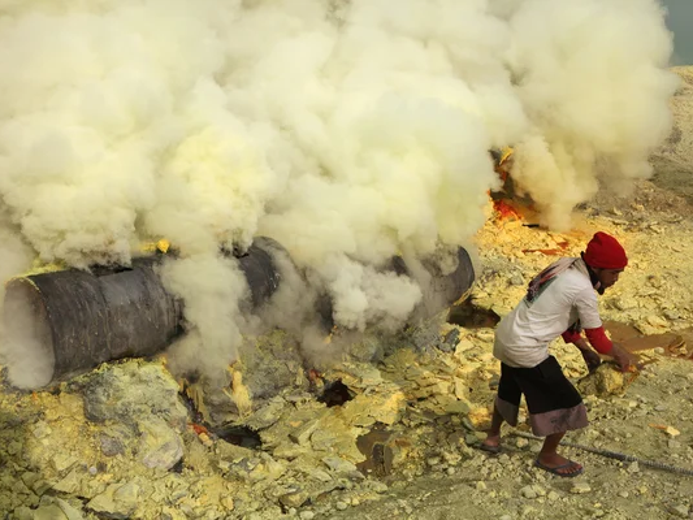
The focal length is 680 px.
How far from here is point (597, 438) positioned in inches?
174

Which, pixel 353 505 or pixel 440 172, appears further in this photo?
pixel 440 172

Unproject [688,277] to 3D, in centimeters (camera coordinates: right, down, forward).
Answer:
(386, 20, 774)

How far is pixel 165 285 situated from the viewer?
4.48m

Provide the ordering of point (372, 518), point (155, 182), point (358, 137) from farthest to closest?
1. point (358, 137)
2. point (155, 182)
3. point (372, 518)

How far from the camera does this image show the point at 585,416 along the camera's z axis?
404 centimetres

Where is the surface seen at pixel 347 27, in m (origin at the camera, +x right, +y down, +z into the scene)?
(0.01, -2.45, 7.18)

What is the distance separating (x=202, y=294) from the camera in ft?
15.0

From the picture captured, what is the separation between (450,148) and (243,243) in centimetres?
220

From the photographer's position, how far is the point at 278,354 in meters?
5.18

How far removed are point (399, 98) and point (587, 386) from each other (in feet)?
9.88

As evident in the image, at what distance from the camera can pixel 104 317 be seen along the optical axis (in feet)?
13.3

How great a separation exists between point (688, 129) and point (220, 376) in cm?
1160

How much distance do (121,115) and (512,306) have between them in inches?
178

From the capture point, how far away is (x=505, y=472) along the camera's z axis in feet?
13.6

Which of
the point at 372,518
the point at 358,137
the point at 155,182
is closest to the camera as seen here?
the point at 372,518

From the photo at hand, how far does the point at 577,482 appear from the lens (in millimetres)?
3943

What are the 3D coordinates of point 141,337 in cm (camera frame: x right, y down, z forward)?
(-129, 49, 426)

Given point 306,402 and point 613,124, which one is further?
point 613,124

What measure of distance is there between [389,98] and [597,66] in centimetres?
374

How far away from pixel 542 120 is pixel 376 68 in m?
3.16

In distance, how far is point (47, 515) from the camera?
3455 mm

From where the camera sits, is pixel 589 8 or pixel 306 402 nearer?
pixel 306 402
